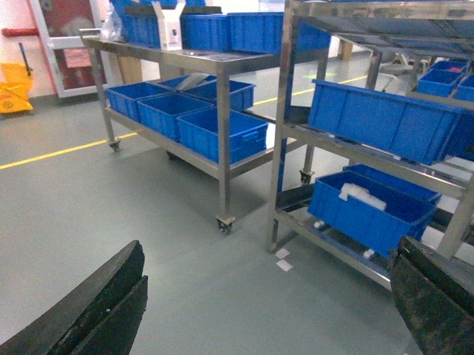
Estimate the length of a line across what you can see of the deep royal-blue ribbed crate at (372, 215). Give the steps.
True size: about 44.8 cm
Edges: (314, 192), (421, 234)
Size in pixels = sqrt((421 - 314)^2 + (234 - 192)^2) = 115 px
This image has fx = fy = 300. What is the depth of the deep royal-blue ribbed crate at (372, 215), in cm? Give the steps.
Depth = focal length * true size / size in pixels = 300 * 44.8 / 115 = 116.9 cm
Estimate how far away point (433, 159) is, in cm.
86.7
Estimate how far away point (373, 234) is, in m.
1.16
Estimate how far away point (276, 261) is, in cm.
147.3
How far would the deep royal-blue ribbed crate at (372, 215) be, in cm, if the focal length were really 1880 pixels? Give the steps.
Depth = focal length * true size / size in pixels = 1880 * 44.8 / 115 = 732.4 cm
